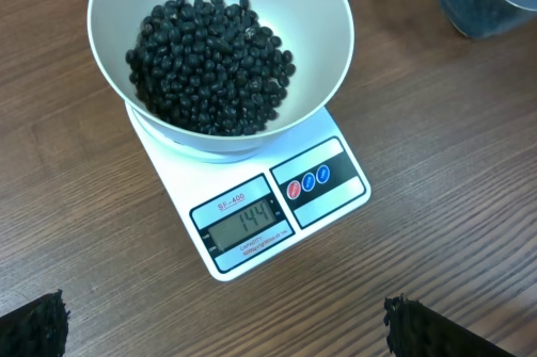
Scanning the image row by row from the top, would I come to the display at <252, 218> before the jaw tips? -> Yes.
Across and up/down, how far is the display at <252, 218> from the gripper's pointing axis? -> It's 1.3 centimetres to the right and 6.6 centimetres down in the gripper's frame.
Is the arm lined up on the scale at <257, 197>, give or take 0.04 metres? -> no
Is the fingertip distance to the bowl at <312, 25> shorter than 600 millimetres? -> yes
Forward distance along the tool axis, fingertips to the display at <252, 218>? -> Looks like 16.5 centimetres.
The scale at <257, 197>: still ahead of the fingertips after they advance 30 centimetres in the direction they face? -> no
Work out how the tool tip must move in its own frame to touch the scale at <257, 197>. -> The TCP reaches the scale at <257, 197> after a tool-frame translation of 1.8 centimetres to the right, 5.3 centimetres down and 17.6 centimetres forward.
